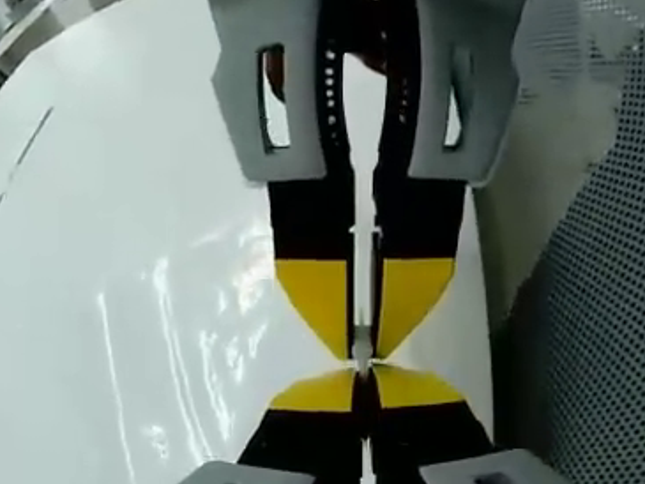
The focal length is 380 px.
depth of the spot at column 225, row 71
Measure in cm. Use a full sentence. Answer: In camera coordinates, the spot at column 225, row 71 has a depth of 8.5 centimeters.
Which one's further back, the spot at column 264, row 301 or the spot at column 283, row 45? Use a full sentence. Answer: From the camera's viewpoint, the farther of the spot at column 264, row 301 and the spot at column 283, row 45 is the spot at column 264, row 301.
Range to the spot at column 483, row 145 (cm)? Use a full sentence. Answer: The scene depth at the spot at column 483, row 145 is 8.9 centimeters.
what is distance of the spot at column 513, row 22 to the camera
Measure in cm. Use a full sentence. Answer: The spot at column 513, row 22 appears at a camera distance of 7.1 centimeters.
Check whether the spot at column 463, row 272 lies at a greater depth than the spot at column 467, row 53. Answer: yes
how far the spot at column 483, row 145 from the spot at column 283, row 45
Measure in cm. Use a full sentence. Answer: The distance of the spot at column 483, row 145 from the spot at column 283, row 45 is about 5.7 centimeters.
